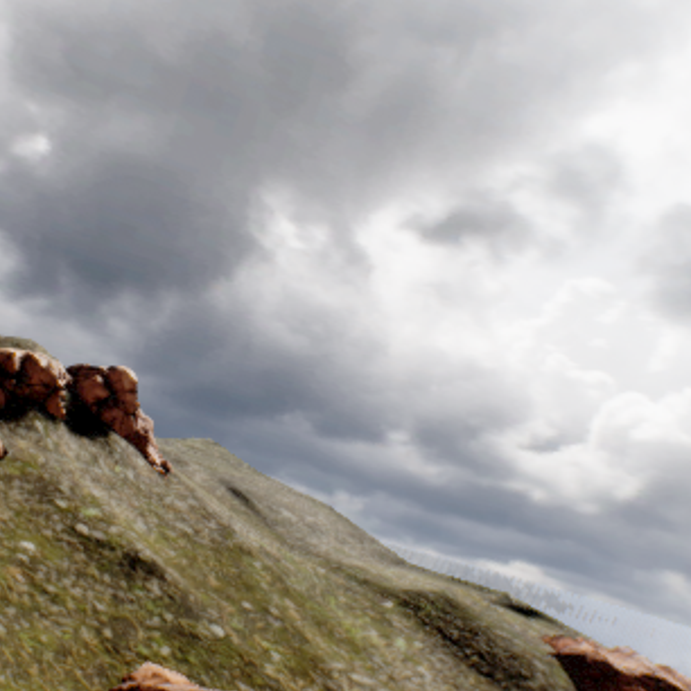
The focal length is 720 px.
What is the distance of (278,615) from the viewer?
58517 millimetres

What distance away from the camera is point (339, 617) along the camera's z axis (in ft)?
213

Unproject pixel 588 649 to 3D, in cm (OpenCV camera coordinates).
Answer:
(2360, 3076, 7837)

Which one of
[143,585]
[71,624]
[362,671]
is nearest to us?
[71,624]

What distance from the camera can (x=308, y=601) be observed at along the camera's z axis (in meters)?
64.8

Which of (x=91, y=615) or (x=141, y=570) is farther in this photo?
(x=141, y=570)

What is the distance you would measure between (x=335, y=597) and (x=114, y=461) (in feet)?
81.1

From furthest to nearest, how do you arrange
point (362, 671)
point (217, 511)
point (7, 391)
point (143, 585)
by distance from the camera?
1. point (217, 511)
2. point (7, 391)
3. point (362, 671)
4. point (143, 585)

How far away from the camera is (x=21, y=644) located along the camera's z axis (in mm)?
38512

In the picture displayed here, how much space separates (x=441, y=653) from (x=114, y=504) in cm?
3221

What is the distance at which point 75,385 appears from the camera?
241ft

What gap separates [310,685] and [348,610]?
674 inches

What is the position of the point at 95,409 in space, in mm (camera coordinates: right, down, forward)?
(-26456, 6981, 72850)

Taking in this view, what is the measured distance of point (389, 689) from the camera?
185 ft

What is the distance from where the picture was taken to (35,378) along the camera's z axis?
2532 inches

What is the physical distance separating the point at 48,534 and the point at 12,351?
21.8 meters

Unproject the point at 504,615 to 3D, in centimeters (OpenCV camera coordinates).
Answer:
(1646, 2947, 8291)

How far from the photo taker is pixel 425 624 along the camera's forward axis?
72.0 m

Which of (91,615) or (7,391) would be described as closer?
(91,615)

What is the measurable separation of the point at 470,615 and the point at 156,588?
3802 cm

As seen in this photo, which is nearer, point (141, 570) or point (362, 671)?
point (141, 570)

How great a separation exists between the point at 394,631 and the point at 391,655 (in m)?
5.13

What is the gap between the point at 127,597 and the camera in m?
48.9
